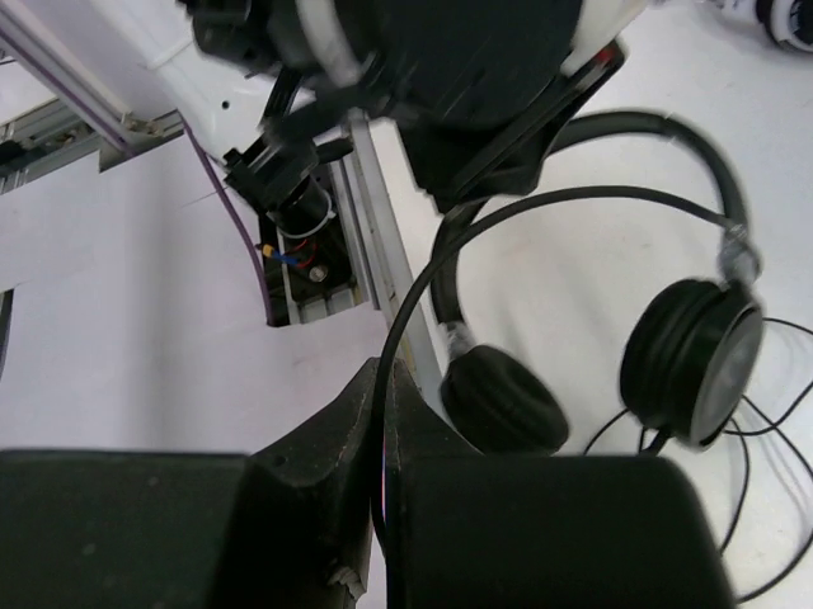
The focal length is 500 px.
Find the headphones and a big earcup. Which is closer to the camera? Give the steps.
Headphones: pixel (785, 19), depth ≈ 42.8 cm
Big earcup: pixel (692, 348), depth ≈ 18.9 cm
Compare the depths: 18.9 < 42.8
Answer: big earcup
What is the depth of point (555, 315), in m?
0.426
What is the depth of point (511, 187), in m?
0.279
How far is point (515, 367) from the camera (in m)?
0.266
